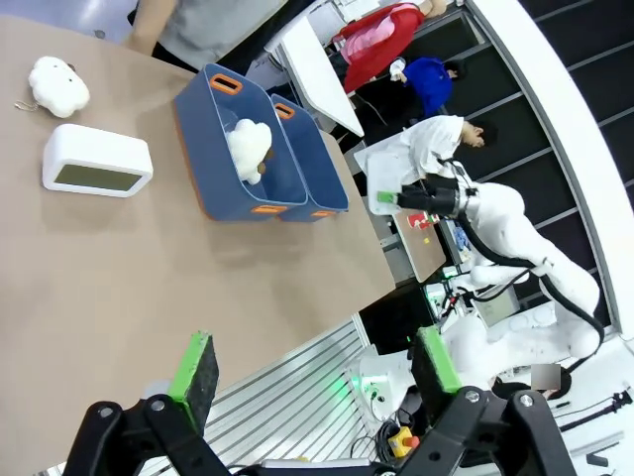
Q: Could you estimate how far the point at 215,92 is from the camera? A rough figure will do. Tell me briefly.
A: Around 65 cm.
Q: Depth estimate for the point at 612,142, please. A rough figure will do. Answer in a sentence.
A: The point at 612,142 sits about 320 cm away.
Q: How much farther away does the point at 588,449 sit than the point at 278,351? A rough figure will do. Tell me briefly.
A: Estimated 205 cm.
Q: I'm trying to tell which is farther from the camera, the point at 319,358 or the point at 516,165. Answer in a sentence.
A: The point at 516,165 sits farther back.
Q: what is distance of the point at 493,39 to the camera
A rough figure will do. Tell me briefly.
A: Close to 374 cm.
Q: Give the 3D distance separating the point at 516,165 and the point at 215,92. A rough figure will do. Tell me briefly.
A: Just about 435 cm.
